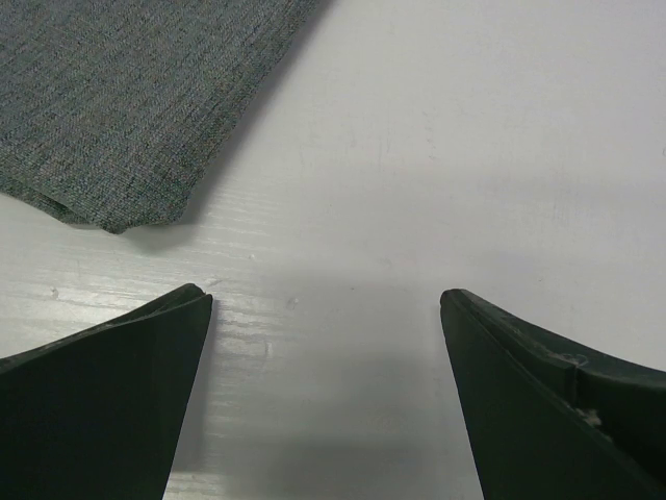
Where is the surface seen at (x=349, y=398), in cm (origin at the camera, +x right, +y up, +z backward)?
(0.6, -5.7, -16.0)

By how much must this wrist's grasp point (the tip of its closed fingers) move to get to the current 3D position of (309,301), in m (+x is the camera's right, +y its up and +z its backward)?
(-0.007, -0.002, -0.019)

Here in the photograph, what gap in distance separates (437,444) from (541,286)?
0.278ft

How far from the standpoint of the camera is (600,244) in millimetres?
200

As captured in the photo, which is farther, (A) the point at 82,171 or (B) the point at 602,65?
(B) the point at 602,65

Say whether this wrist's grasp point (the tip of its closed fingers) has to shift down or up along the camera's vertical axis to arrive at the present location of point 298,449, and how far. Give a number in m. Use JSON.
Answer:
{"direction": "down", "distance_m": 0.055}

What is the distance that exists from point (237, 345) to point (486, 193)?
13.3 cm

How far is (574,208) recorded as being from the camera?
20.3 centimetres

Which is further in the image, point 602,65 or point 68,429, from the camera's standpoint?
point 602,65

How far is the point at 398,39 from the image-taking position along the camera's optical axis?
21.4cm

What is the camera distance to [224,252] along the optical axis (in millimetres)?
168

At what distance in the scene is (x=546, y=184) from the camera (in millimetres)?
204

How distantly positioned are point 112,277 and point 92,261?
0.010 metres

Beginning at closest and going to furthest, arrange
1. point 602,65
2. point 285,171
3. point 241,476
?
point 241,476, point 285,171, point 602,65

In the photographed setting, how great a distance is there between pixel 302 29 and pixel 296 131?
0.059 m

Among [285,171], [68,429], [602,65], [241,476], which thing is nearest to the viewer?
[68,429]

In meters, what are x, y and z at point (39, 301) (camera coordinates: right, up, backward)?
(-0.110, -0.019, -0.152)

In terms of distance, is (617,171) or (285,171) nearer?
(285,171)

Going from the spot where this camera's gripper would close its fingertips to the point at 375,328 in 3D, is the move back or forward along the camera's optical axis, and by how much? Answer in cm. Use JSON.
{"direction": "forward", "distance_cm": 2.0}

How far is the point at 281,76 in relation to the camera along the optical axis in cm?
19.5

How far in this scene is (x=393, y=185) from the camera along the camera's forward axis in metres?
0.189

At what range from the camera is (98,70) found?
0.563 ft

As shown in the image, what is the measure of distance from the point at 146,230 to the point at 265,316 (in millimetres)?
60

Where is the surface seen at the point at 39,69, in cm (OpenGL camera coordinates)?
(-12.3, 7.6, -16.9)

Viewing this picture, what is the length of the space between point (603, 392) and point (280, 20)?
7.43 inches

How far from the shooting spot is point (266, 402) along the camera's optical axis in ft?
0.509

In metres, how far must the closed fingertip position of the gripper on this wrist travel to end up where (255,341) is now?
0.034
